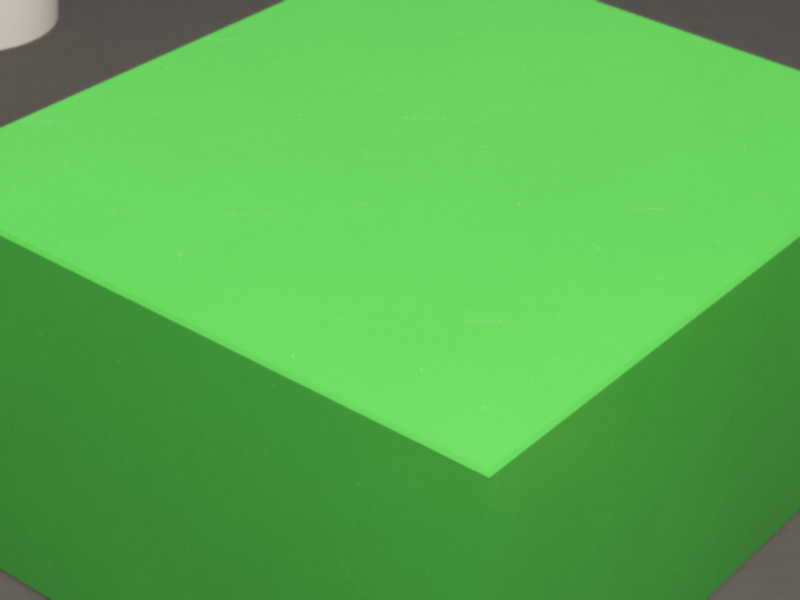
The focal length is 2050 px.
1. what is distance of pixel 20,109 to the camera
63.9 centimeters
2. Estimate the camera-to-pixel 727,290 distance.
39.9 centimeters
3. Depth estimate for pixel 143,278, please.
39.0 centimeters
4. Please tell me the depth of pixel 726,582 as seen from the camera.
46.2 centimeters
